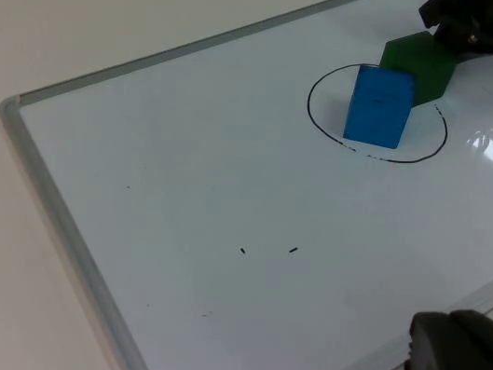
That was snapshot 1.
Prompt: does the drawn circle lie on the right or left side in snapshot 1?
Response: Right.

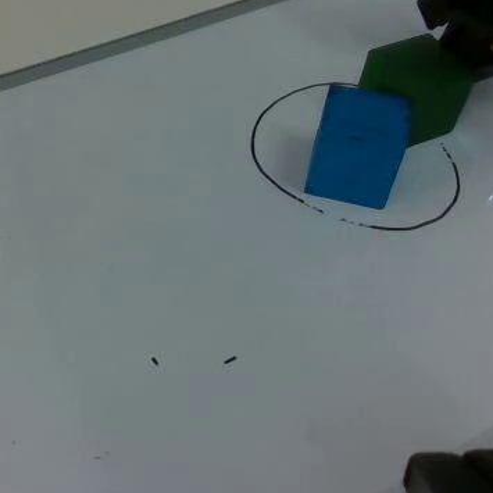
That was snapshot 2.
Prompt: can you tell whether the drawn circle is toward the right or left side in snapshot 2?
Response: Right.

